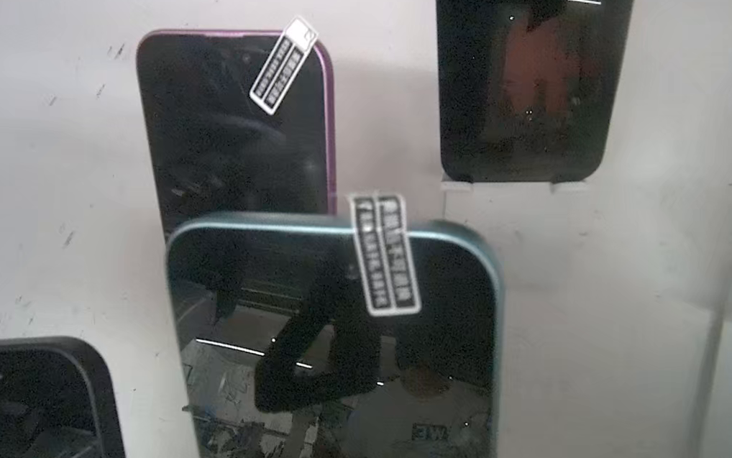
measured depth of the purple-edged phone at pixel <239, 124>: 17.3 centimetres.
measured depth of point <466, 287>: 8.6 centimetres.
measured depth of the teal-edged phone at pixel <336, 408>: 10.4 centimetres.
measured depth of point <339, 441>: 10.7 centimetres.
measured depth of point <664, 102>: 28.0 centimetres.
measured depth of point <99, 78>: 38.8 centimetres.
more distant: point <407, 327> or point <615, 238>: Point <615, 238>.
